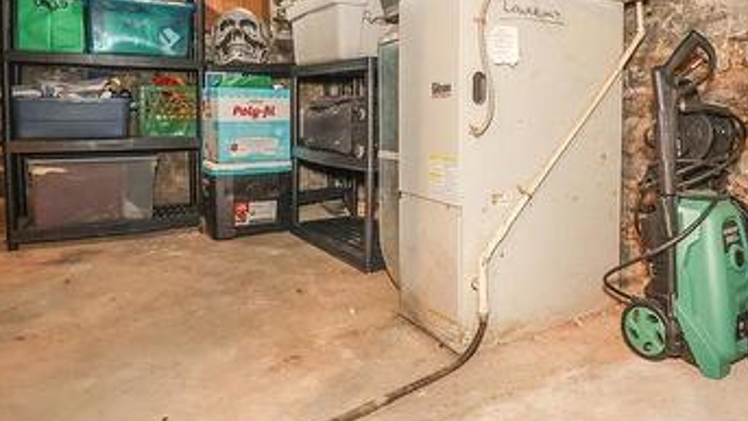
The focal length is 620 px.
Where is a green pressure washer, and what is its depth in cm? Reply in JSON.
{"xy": [692, 232], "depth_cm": 167.9}
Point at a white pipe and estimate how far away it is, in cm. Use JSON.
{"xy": [550, 166], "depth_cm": 197.5}
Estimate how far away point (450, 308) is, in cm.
193.6
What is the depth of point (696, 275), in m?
1.68
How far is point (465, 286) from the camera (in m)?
1.90
